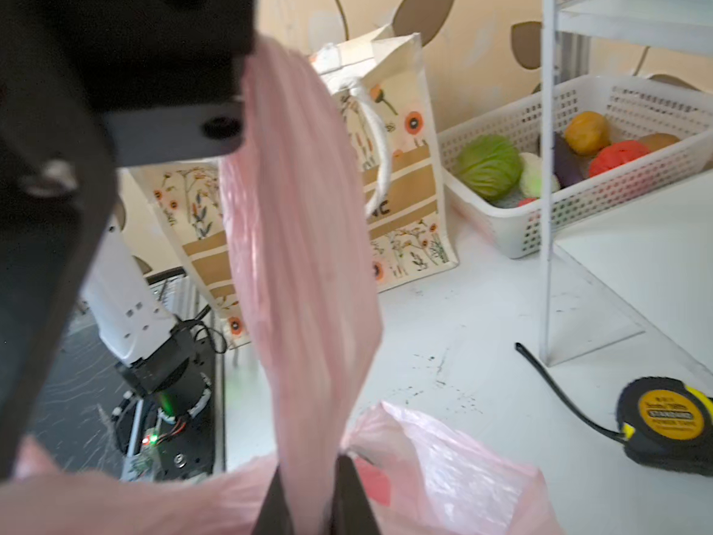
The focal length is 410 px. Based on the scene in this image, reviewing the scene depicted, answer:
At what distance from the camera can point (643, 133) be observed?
0.68 m

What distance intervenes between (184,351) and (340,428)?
0.43 meters

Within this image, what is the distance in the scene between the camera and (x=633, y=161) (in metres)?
0.55

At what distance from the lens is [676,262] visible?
1.064ft

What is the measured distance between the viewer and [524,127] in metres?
0.74

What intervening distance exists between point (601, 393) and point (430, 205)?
27.8cm

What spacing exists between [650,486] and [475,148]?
46.1 cm

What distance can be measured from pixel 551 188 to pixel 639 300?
0.315 ft

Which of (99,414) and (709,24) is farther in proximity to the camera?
(99,414)

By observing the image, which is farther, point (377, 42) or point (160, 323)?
point (377, 42)

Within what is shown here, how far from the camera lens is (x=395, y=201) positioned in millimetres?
556

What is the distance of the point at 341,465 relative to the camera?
3.52 inches

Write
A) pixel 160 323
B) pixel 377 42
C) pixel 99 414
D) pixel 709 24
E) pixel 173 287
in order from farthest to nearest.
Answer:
pixel 173 287, pixel 99 414, pixel 377 42, pixel 160 323, pixel 709 24

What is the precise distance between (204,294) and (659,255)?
0.49 m

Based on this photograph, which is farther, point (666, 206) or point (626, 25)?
point (666, 206)

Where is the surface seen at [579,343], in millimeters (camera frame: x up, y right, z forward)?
(-77, 240, 482)

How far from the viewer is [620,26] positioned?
0.759 ft

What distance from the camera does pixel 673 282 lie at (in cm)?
31.2

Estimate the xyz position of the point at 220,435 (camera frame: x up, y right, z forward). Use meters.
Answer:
(-0.191, -0.168, 0.493)

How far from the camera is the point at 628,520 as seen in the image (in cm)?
35.9

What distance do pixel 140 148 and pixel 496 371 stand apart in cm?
46.8

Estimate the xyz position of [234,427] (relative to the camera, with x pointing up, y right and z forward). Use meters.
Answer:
(-0.183, -0.152, 0.498)

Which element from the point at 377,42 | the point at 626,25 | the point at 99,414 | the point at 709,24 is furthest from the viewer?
the point at 99,414
